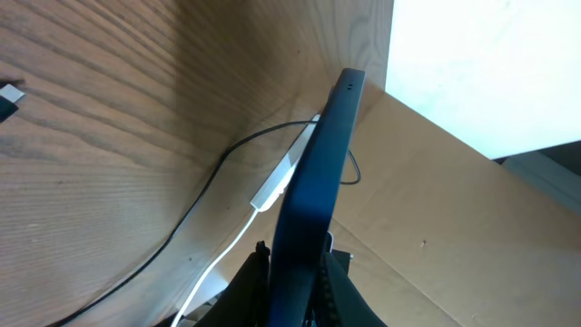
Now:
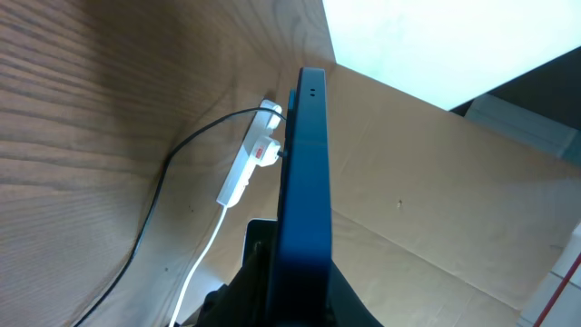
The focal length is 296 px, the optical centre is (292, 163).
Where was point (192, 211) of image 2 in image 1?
[228, 207]
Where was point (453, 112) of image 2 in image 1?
[496, 162]
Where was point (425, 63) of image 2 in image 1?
[481, 108]
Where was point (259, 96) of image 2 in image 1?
[314, 110]
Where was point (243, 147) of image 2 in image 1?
[288, 156]
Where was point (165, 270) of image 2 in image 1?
[189, 259]
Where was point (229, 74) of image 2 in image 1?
[297, 84]
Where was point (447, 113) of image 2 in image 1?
[490, 162]
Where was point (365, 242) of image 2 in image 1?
[380, 275]
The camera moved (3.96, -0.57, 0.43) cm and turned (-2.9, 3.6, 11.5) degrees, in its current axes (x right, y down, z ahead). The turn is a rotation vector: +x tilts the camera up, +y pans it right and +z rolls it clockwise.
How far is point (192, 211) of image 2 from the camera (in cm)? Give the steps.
Same point in image 1: (228, 207)
Lens distortion: small
With the camera's turn undone = (228, 207) rotated by (2.9, -3.6, -11.5) degrees = (218, 206)
Disparity in x = 218 − 192 = 26 px
Pixels from centre = 218 − 292 = -74 px
Depth = (focal length × move right − pixels from centre × move ahead) / disparity = (296 × 3.96 − (-74) × 0.43) / 26 = (1172.16 − (-31.82)) / 26 = 1203.98 / 26 = 46.3 cm
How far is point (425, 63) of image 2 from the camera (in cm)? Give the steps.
Same point in image 1: (481, 108)
Lens distortion: small
With the camera's turn undone = (481, 108) rotated by (2.9, -3.6, -11.5) degrees = (443, 61)
Disparity in x = 443 − 425 = 18 px
Pixels from centre = 443 − 292 = 151 px
Depth = (focal length × move right − pixels from centre × move ahead) / disparity = (296 × 3.96 − 151 × 0.43) / 18 = (1172.16 − 64.93) / 18 = 1107.23 / 18 = 61.5 cm
